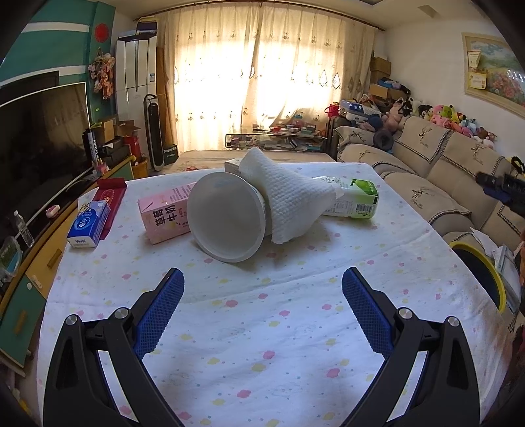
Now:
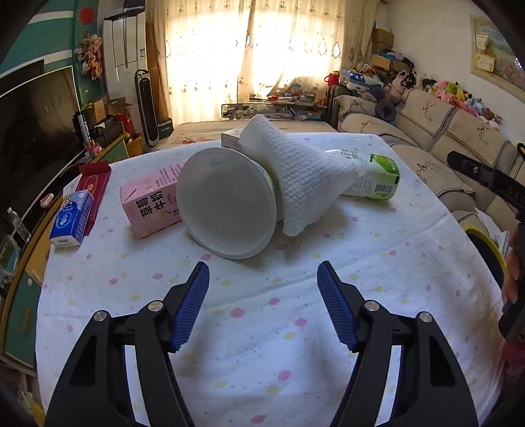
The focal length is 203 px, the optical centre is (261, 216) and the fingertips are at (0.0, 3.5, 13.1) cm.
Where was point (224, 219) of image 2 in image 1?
[224, 230]
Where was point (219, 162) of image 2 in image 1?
[222, 184]
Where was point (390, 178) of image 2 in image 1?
[369, 199]
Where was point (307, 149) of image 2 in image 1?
[292, 175]
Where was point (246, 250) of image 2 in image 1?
[240, 255]
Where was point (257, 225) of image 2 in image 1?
[250, 235]
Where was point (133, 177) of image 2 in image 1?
[146, 194]
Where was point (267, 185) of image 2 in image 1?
[259, 202]
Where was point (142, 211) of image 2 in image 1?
[157, 220]
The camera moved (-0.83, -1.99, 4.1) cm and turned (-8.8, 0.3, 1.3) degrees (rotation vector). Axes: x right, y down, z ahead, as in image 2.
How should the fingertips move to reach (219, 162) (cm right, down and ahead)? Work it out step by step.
Same point in image 1: (222, 184)
Lens distortion: too large to triangulate
Depth by eye ~ 14.5 cm
Right of the camera ~ -3.1 cm
Down from the camera ~ -4.0 cm
From the fingertips = (right, down, depth) - fingertips = (-3.1, -4.0, 14.5) - (0.0, 3.5, 13.1) = (-3.1, -7.5, 1.4) cm
Between the fingers? no
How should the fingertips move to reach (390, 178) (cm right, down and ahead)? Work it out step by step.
Same point in image 1: (369, 199)
Lens distortion: too large to triangulate
Depth by eye ~ 20.8 cm
Right of the camera ~ 15.9 cm
Down from the camera ~ -4.7 cm
From the fingertips = (right, down, depth) - fingertips = (15.9, -4.7, 20.8) - (0.0, 3.5, 13.1) = (15.9, -8.2, 7.7) cm
Between the fingers? no
